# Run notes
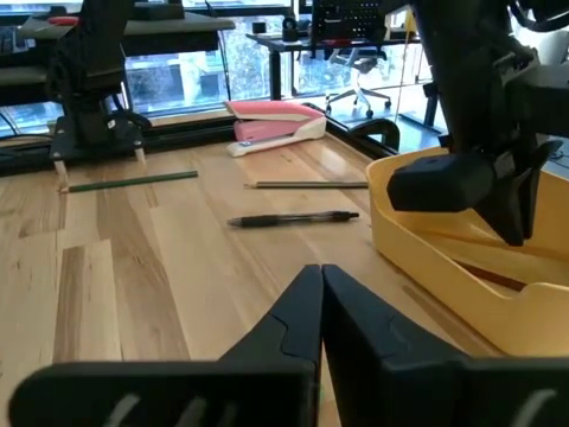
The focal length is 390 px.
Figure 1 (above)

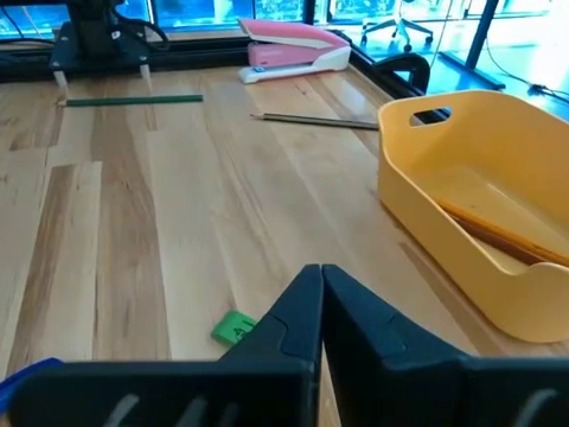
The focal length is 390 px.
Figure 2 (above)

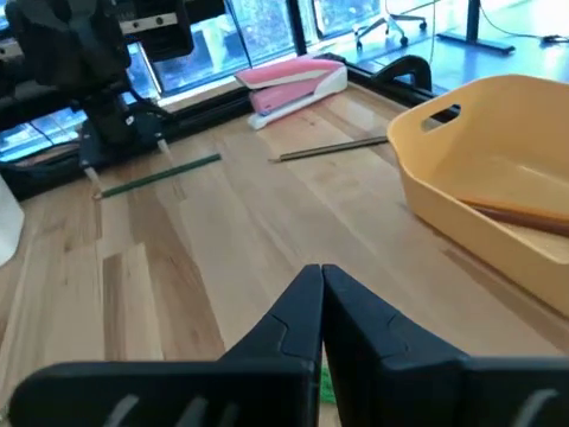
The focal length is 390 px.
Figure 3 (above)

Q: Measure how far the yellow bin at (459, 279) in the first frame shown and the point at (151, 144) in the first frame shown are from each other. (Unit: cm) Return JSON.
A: {"answer_cm": 48.3}
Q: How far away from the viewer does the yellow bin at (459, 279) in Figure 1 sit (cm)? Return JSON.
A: {"answer_cm": 27.4}
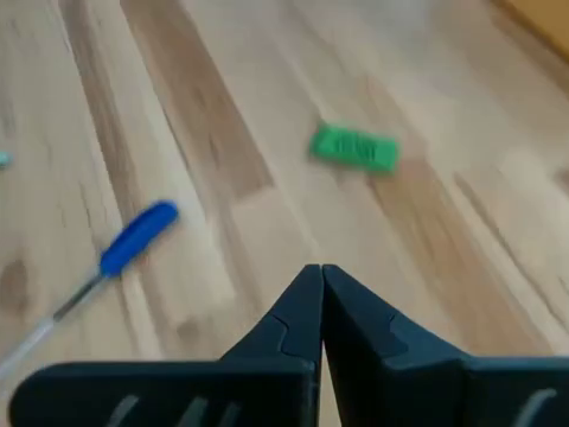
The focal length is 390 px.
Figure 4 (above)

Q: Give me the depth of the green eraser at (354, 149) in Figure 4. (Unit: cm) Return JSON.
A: {"answer_cm": 22.0}
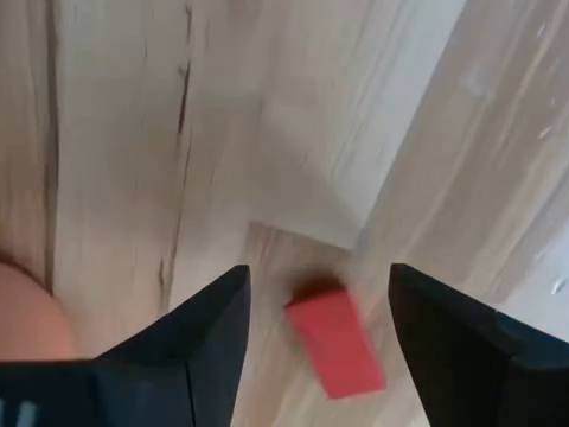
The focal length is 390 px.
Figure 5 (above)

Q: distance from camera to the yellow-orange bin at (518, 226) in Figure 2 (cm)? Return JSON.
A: {"answer_cm": 32.6}
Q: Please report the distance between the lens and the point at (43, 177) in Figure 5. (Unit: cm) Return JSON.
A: {"answer_cm": 10.9}
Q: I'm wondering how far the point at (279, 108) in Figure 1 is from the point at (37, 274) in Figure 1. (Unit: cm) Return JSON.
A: {"answer_cm": 38.6}
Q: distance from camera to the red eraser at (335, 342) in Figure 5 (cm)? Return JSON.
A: {"answer_cm": 12.3}
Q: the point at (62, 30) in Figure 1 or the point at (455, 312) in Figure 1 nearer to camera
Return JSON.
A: {"answer": "point at (455, 312) in Figure 1"}
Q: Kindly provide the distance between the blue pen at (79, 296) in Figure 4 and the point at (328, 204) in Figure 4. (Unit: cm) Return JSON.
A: {"answer_cm": 14.1}
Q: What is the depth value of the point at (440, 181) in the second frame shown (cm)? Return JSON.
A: {"answer_cm": 36.5}
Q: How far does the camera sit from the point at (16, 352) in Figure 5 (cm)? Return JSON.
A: {"answer_cm": 10.8}
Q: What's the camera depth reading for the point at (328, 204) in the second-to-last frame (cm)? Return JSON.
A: {"answer_cm": 21.2}
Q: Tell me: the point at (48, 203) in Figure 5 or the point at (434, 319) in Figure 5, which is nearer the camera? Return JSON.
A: {"answer": "point at (434, 319) in Figure 5"}
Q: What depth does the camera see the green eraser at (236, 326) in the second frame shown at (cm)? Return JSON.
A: {"answer_cm": 23.7}
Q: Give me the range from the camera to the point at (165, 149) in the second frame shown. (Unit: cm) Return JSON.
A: {"answer_cm": 39.7}
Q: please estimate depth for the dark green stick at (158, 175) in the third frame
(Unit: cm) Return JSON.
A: {"answer_cm": 50.7}
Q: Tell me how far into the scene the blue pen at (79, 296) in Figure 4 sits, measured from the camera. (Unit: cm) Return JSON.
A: {"answer_cm": 20.2}
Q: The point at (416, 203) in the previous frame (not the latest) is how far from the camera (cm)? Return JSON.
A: {"answer_cm": 20.8}
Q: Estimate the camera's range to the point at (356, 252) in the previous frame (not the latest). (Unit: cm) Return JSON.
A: {"answer_cm": 20.0}
